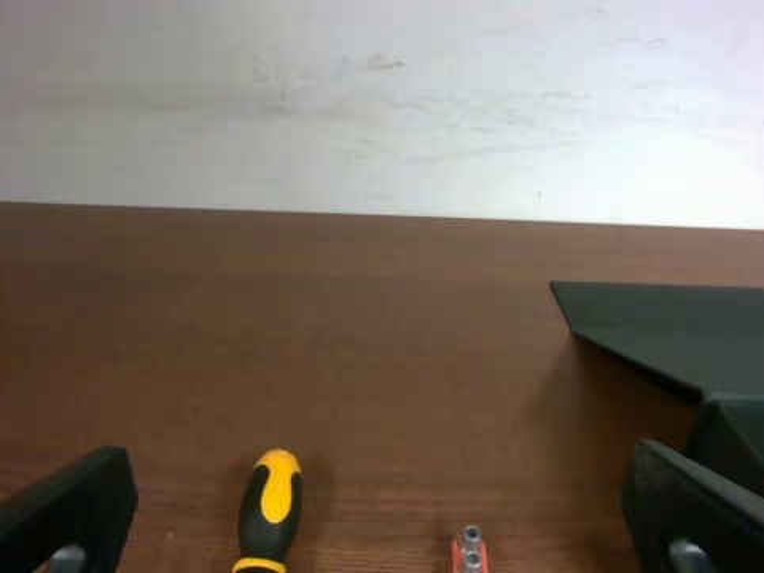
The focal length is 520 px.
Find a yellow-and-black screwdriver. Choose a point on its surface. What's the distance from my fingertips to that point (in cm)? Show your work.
Where the fingertips would meet: at (377, 470), depth ≈ 9.5 cm
Yellow-and-black screwdriver: at (272, 498), depth ≈ 25.0 cm
Ahead = object depth - fingertip depth = 25.0 - 9.5 = 15.5 cm
Right of the fingertips ≈ -5.2 cm
Down from the fingertips ≈ 6.9 cm
Distance = √(ahead² + right² + down²) = √(15.5² + (-5.2)² + 6.9²) = 17.7 cm
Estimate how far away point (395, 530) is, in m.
0.270
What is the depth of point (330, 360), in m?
0.390
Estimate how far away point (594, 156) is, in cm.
58.1
